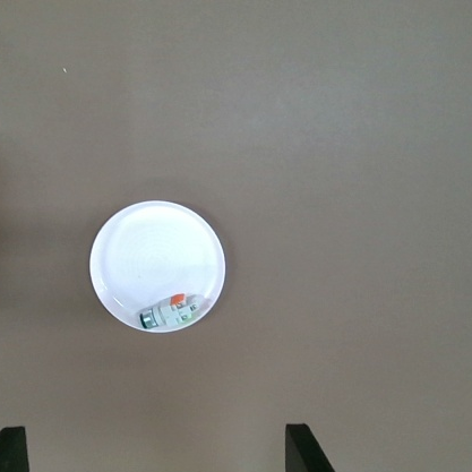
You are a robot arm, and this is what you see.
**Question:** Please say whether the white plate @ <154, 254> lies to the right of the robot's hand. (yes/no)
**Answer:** no

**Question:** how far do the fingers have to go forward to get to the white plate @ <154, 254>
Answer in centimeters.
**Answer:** 44.8 cm

